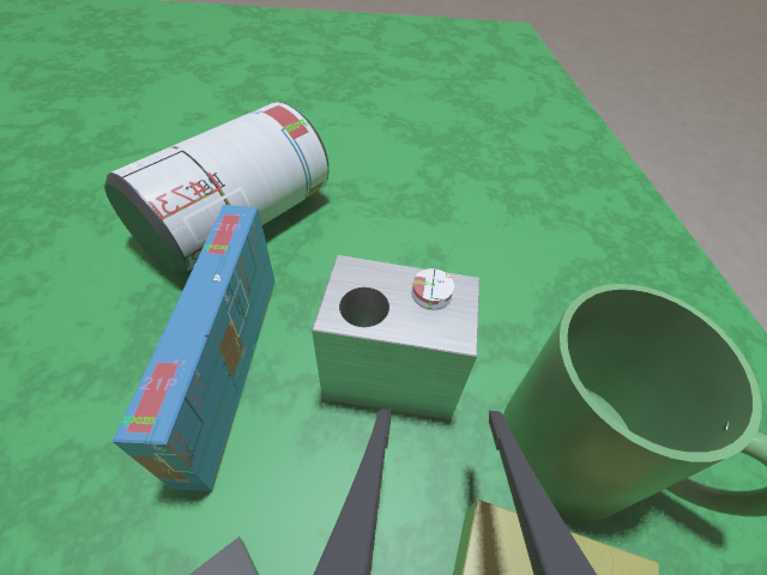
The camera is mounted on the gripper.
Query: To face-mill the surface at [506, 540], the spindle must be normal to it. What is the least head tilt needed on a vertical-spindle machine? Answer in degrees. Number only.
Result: 0
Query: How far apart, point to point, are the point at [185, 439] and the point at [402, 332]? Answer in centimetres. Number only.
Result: 9
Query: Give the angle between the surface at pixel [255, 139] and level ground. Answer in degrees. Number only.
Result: 22
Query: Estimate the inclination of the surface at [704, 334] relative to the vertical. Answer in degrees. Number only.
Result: 0
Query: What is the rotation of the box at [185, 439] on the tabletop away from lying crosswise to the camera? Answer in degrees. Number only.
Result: 86
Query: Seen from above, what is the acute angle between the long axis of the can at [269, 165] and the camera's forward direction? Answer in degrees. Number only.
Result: 37
